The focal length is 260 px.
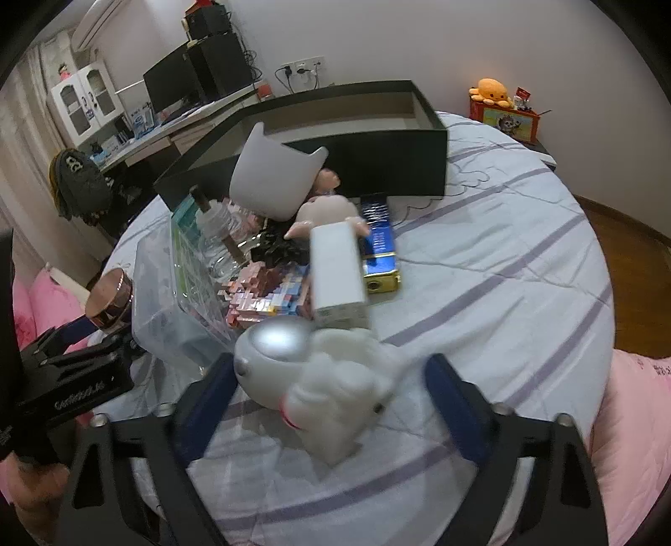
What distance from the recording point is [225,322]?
14.8 centimetres

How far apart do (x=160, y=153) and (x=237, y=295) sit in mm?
2421

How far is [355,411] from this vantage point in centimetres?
7.4

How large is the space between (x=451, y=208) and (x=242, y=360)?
17.0cm

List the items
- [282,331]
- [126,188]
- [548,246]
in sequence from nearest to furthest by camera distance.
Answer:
1. [282,331]
2. [548,246]
3. [126,188]

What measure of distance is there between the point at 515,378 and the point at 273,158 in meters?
0.179

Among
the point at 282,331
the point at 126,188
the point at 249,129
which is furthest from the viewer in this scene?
the point at 126,188

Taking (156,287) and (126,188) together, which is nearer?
(156,287)

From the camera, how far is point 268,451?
0.101 meters

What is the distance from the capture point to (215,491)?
90 mm

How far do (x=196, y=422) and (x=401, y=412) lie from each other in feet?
0.270

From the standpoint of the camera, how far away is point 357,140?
0.533 ft

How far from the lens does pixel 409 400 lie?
0.103m

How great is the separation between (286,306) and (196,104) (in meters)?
1.554

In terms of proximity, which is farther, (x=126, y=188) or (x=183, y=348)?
(x=126, y=188)

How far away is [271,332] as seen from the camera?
0.328 ft

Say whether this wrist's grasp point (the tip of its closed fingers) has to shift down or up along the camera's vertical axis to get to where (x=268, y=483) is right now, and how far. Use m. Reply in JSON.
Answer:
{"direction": "down", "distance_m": 0.053}

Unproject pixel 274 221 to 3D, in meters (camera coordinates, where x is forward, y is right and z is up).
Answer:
(0.164, -0.037, 0.044)

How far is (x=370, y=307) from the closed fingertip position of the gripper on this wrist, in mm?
34

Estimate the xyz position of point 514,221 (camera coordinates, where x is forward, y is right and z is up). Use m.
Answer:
(0.151, 0.136, 0.049)

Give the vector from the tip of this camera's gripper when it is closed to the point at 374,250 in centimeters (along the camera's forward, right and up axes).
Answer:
(1.5, 2.4, 5.7)

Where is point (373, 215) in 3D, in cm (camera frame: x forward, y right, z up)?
(16.4, 2.8, 4.7)

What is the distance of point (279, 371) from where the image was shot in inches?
3.46

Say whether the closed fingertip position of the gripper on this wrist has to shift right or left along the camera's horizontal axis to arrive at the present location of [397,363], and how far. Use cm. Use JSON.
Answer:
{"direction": "right", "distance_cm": 2.2}

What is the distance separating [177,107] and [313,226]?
1946 mm

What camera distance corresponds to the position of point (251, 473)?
0.095 meters

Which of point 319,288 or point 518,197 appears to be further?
point 518,197
